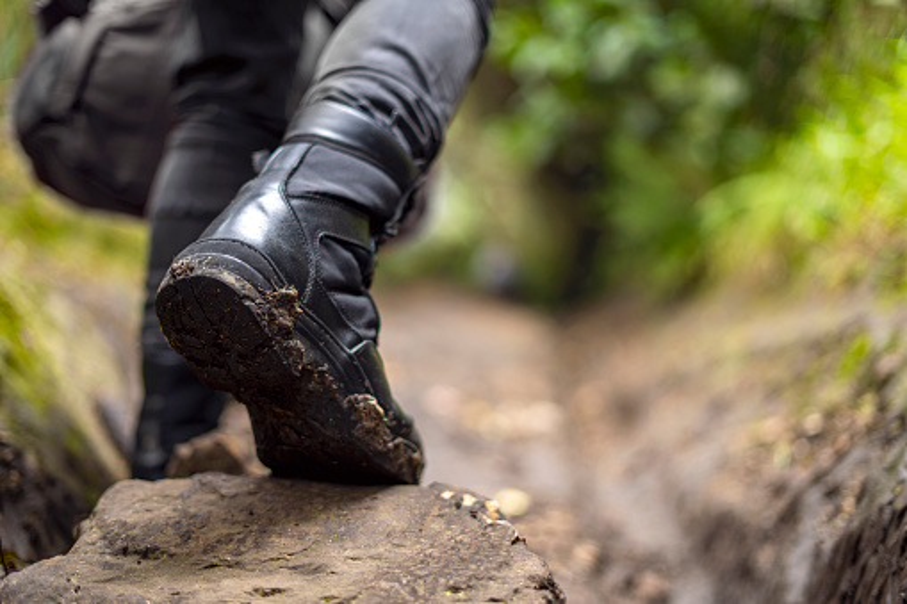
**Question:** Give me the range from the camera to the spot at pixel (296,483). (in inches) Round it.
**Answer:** 35 in from the camera.

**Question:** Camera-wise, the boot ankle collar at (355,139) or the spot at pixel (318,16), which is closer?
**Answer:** The boot ankle collar at (355,139) is closest.

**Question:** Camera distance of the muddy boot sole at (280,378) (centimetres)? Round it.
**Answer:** Approximately 79 cm.

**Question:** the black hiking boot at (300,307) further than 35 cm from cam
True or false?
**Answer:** True.

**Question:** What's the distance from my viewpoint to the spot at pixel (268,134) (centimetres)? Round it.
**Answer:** Somewhere near 103 cm.

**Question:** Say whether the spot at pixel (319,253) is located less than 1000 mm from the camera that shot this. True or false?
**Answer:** True.

